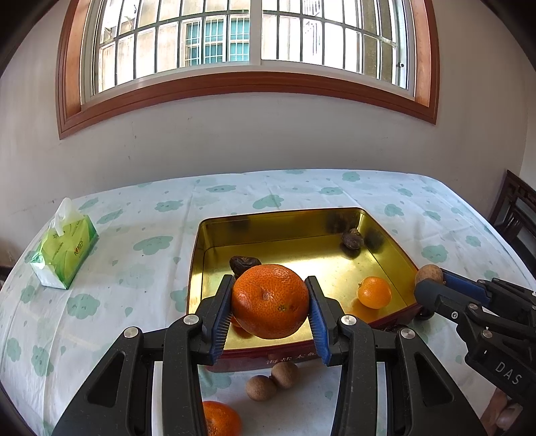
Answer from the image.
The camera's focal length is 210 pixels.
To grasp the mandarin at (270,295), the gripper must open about 4 centimetres.
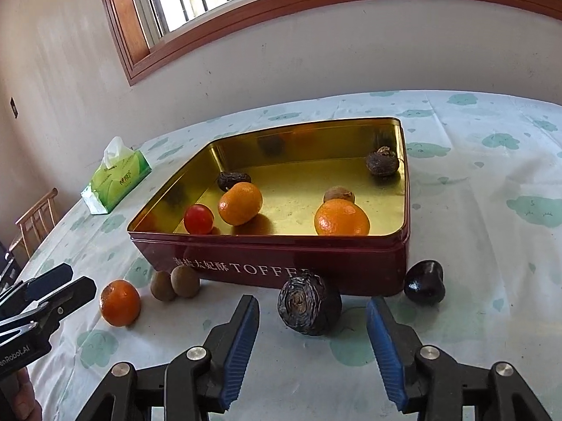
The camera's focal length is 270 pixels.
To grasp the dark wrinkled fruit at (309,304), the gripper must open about 4 centimetres.
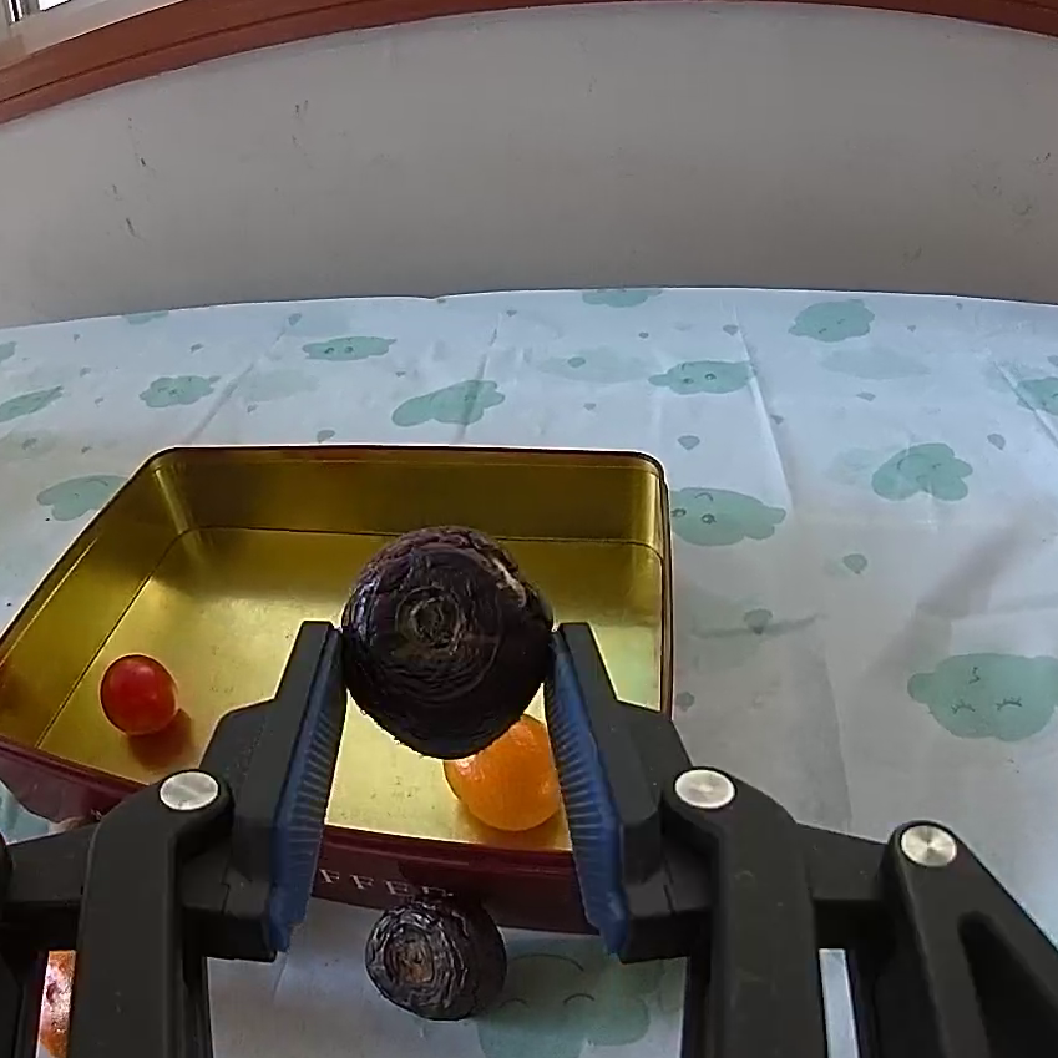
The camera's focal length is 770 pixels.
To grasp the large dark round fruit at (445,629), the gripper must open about 3 centimetres.
